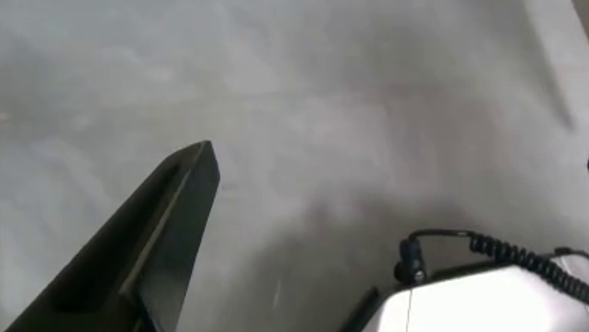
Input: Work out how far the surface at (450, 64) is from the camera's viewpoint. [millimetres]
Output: Maybe 784 millimetres.
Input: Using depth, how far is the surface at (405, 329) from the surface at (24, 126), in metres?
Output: approx 0.569 metres
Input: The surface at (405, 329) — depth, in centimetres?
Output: Somewhere near 48.9 centimetres.
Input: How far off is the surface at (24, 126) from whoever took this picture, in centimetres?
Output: 73.4 centimetres, roughly.
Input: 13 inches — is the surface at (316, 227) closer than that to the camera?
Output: nope
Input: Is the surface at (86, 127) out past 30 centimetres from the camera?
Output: yep
